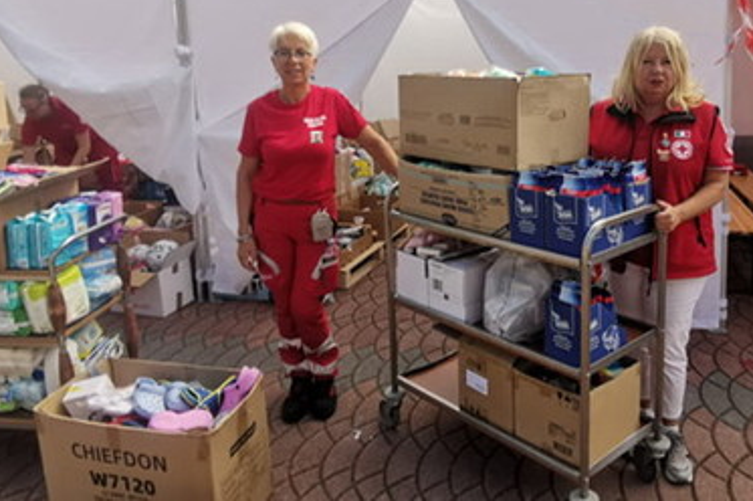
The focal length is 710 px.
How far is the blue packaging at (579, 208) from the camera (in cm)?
236.9
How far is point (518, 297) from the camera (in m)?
2.660
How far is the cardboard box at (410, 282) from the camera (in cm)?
302.0
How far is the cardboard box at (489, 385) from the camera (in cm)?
284.6
